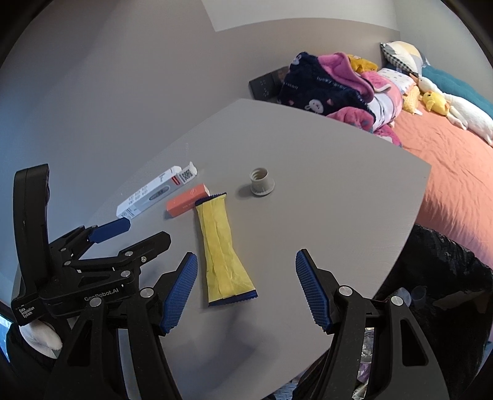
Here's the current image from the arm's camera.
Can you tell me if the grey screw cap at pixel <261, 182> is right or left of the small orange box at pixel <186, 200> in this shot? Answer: right
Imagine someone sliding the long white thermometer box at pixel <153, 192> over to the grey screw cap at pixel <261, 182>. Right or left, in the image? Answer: right
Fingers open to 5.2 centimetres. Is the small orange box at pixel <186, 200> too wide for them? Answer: no
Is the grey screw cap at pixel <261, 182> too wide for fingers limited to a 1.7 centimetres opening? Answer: yes
